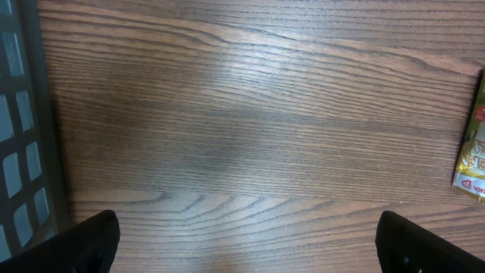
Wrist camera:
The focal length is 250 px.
Input: From the fingertips, how far forward (along the gripper axis) is the green packet near (468, 179)?
Output: 15.1 centimetres from the fingertips.
Input: Need the left-right offset of the green packet near (468, 179) wrt the fingertips.
Output: Probably 24.8 centimetres right.
